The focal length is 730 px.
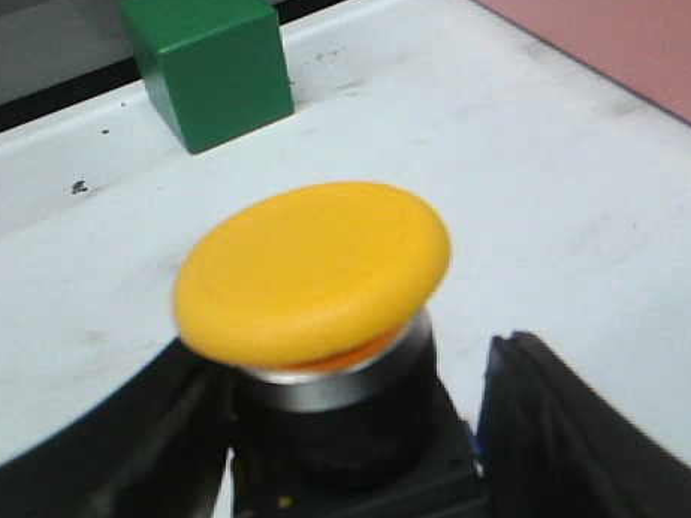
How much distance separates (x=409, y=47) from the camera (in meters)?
0.342

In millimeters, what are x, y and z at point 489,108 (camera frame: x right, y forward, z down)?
(60, 301, -63)

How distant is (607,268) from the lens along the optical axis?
236 mm

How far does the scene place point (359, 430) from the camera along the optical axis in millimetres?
104

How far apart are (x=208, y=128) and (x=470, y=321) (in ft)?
0.446

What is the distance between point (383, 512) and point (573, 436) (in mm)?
36

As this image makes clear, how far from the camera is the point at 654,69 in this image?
0.269 m

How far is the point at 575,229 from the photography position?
9.80 inches

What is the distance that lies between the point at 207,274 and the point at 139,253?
6.66 inches

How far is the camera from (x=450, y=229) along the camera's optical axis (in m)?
0.258

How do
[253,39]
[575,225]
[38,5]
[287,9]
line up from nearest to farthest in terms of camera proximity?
1. [575,225]
2. [253,39]
3. [38,5]
4. [287,9]

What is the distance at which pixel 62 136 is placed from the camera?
0.318 meters

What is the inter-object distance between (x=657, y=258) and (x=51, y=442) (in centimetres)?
20.3

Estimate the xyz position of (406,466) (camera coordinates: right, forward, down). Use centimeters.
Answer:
(0.9, 11.0, 3.0)

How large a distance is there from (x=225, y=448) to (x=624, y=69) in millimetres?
235

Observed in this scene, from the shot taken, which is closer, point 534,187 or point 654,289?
point 654,289

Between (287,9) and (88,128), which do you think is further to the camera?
(287,9)

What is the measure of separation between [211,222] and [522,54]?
0.158m

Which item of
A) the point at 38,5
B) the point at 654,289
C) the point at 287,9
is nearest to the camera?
the point at 654,289

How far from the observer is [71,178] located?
0.978 feet

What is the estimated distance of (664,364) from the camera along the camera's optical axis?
0.211m

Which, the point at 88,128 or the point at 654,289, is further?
the point at 88,128

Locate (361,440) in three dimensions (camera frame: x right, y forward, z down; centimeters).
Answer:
(0.2, 10.4, 2.5)
